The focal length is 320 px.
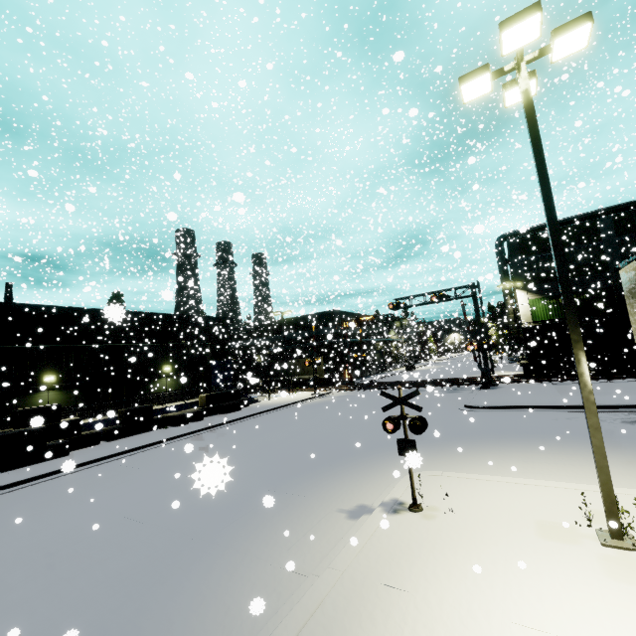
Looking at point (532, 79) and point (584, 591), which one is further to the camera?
point (532, 79)

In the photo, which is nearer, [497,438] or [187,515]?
[187,515]

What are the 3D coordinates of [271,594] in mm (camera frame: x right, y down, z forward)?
(-837, 5014, 5762)

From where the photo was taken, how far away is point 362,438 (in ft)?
51.8

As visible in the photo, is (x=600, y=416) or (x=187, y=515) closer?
(x=187, y=515)

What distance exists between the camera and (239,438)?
18.5 m

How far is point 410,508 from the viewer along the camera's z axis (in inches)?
301

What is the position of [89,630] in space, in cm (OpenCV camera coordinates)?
(-385, 528, 537)

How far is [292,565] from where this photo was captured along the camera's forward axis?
5.33m

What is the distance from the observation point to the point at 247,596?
18.9 feet

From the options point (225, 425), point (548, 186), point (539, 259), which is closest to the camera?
point (548, 186)

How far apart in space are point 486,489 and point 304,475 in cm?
597

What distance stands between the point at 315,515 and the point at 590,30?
1254cm

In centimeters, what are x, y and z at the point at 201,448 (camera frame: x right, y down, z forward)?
(-629, 704, 1712)

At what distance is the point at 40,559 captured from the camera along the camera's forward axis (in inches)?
304

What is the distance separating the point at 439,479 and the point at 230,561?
6.04 meters

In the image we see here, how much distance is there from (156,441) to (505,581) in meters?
18.9

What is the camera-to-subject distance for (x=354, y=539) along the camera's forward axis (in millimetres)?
5492

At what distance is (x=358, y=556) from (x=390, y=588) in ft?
3.29

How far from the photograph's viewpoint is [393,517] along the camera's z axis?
7504 millimetres

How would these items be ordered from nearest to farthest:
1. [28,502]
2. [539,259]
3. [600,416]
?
[28,502], [600,416], [539,259]

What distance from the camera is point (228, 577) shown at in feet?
20.8

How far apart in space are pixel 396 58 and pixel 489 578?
7500 millimetres
